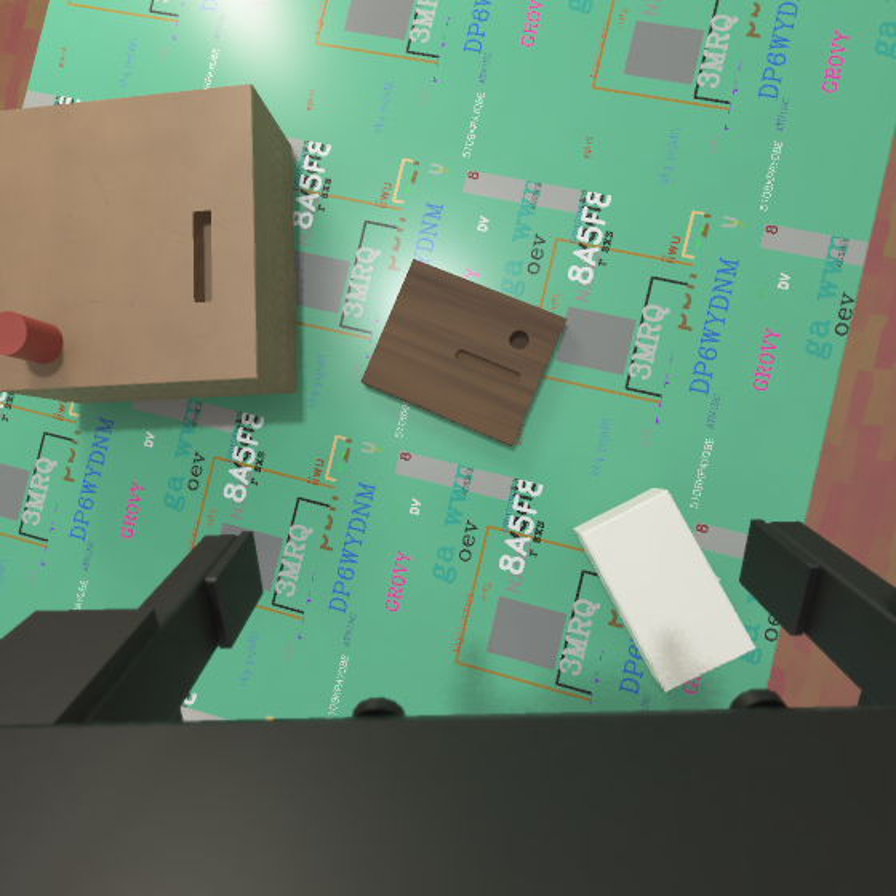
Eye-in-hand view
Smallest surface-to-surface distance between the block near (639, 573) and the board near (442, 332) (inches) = 2.6
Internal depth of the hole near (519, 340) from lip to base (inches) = 0.3
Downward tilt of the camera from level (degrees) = 84
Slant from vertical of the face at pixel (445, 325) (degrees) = 90
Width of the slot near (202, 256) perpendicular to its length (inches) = 0.4
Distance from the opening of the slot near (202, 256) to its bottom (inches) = 0.4
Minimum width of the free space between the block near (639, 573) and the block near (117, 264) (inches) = 8.2
